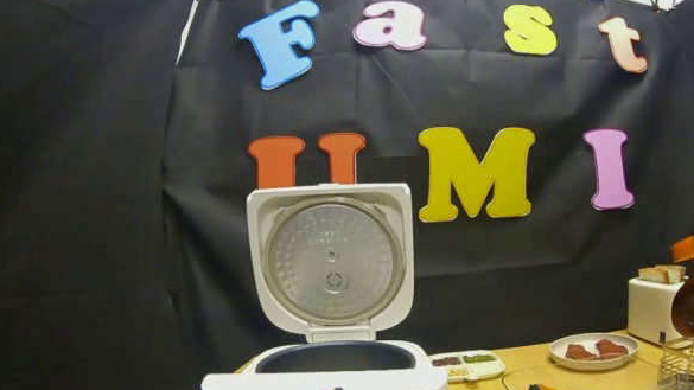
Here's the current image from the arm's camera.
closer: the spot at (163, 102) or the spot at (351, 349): spot at (351, 349)
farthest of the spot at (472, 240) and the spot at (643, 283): spot at (472, 240)
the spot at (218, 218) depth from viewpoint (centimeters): 94.2
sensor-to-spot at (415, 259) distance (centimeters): 92.2
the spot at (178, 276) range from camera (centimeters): 90.6
